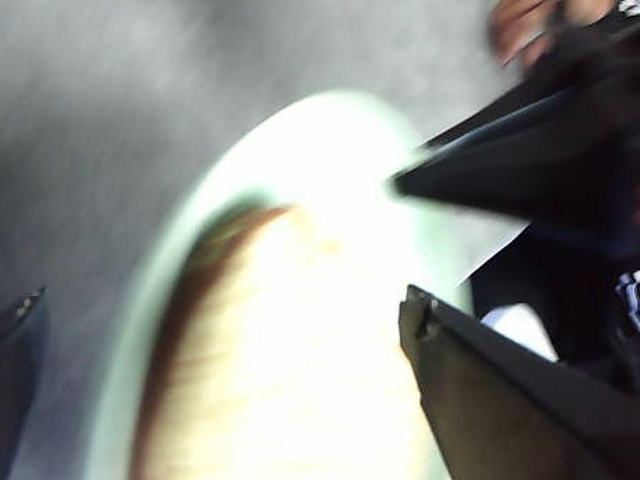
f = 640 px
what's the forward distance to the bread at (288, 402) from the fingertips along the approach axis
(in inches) 0.5
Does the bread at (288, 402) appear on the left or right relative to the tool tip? right
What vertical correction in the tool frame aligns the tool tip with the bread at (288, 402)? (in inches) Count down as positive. +1.4
